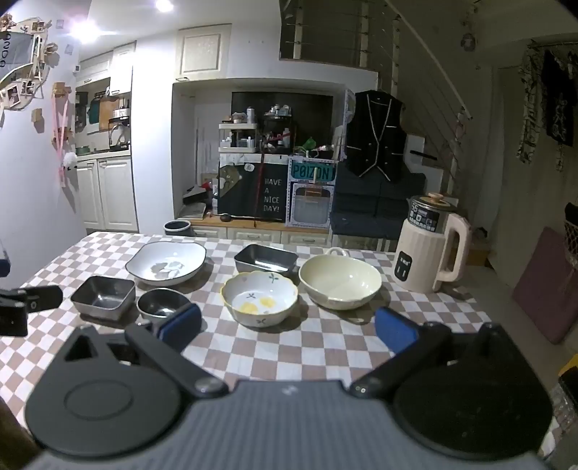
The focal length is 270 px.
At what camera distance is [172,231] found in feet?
6.77

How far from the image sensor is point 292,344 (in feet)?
1.41

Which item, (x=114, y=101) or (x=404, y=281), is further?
(x=114, y=101)

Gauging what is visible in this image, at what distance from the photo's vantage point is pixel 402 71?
1692mm

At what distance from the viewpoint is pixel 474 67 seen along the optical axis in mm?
1689

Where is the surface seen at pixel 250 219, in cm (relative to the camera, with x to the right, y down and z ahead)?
(-33.5, -21.6, 232.7)

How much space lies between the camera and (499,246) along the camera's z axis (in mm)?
2210

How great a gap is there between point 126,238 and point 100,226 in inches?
86.58

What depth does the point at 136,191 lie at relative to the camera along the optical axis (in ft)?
7.10

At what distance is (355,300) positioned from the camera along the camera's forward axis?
47.8 centimetres

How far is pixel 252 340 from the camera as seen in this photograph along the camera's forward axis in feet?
1.42

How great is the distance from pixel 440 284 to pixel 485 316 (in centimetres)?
14.5

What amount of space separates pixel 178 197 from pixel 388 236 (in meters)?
1.82

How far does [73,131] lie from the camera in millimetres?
923

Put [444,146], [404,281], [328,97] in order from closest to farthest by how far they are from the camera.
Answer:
[404,281] → [444,146] → [328,97]

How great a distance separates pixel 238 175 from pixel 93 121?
207.1cm

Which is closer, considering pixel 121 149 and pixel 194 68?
pixel 194 68

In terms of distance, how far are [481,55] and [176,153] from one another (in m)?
3.09

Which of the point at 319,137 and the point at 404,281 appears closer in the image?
the point at 404,281

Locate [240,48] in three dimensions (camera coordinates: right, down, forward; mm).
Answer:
(-371, -1497, 1631)

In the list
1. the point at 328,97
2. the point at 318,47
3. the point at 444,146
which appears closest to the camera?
the point at 318,47

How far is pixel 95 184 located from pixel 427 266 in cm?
285.4

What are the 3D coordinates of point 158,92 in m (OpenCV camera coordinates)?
(-1.088, -1.268, 1.783)
